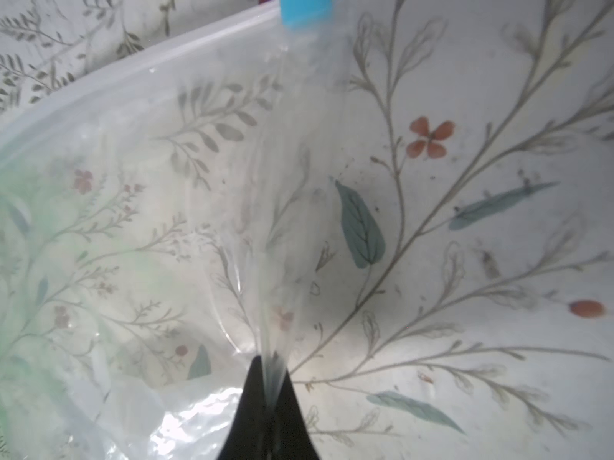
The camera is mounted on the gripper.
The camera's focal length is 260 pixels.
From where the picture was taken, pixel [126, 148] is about 5 inches away.
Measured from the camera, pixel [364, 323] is 4 inches away.
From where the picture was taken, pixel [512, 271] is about 4 inches away.
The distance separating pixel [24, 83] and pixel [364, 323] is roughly 8 inches.
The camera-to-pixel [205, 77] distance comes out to 4 inches.
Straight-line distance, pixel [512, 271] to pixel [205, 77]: 5 inches.
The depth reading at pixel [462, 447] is 4 inches.
